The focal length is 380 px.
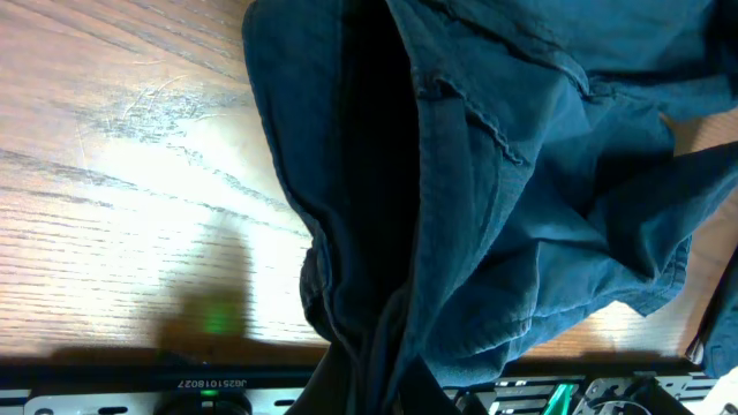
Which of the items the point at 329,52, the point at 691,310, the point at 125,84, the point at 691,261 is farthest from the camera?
the point at 691,310

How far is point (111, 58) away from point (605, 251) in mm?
347

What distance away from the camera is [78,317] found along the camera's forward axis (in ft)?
0.770

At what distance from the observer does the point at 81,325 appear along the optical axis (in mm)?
237

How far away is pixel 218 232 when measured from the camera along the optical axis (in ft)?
0.796

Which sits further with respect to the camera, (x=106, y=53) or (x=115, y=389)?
(x=115, y=389)

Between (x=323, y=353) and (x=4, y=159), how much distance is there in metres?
0.239

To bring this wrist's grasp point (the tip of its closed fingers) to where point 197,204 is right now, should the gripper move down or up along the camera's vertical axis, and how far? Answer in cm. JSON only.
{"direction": "up", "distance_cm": 3.6}

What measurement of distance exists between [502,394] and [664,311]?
246 mm

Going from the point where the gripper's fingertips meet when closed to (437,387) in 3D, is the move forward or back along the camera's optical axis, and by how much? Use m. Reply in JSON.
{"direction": "back", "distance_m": 0.034}

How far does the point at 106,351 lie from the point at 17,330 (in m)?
0.049

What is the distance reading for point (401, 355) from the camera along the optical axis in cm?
7.1

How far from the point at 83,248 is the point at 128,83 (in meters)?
0.102

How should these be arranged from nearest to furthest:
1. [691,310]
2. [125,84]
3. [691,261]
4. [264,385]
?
1. [125,84]
2. [264,385]
3. [691,261]
4. [691,310]

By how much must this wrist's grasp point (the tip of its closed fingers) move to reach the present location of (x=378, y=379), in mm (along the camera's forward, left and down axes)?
(-24, -2, -1)

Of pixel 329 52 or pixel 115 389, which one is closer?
pixel 329 52

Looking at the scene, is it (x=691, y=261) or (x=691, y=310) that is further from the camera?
(x=691, y=310)

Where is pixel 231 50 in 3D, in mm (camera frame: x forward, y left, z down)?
(205, 78, -87)

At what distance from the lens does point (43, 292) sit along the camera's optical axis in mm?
222

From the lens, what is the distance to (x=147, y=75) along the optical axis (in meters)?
0.198

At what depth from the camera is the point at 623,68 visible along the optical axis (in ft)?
0.906

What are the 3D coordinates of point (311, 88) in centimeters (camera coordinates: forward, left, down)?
(16.8, 2.7, -5.4)

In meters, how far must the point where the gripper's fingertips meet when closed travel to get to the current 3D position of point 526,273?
0.174

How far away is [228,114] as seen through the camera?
21.8 cm

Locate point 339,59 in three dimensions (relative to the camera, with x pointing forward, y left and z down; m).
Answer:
(0.176, 0.015, -0.070)

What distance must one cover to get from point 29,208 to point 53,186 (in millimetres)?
18

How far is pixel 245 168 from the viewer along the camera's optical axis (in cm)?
23.3
